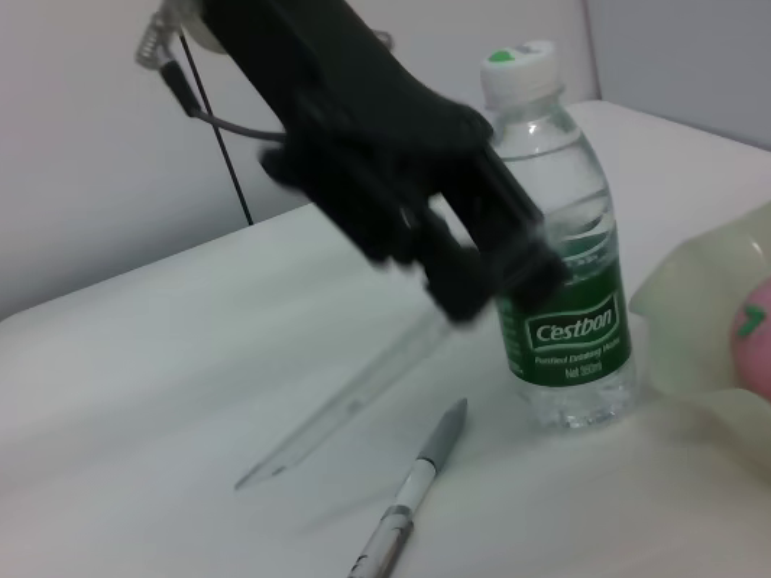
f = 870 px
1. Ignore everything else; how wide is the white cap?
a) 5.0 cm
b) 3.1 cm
b)
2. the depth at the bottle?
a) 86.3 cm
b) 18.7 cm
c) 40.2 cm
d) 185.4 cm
c)
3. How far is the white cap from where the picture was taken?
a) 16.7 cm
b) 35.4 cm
b)
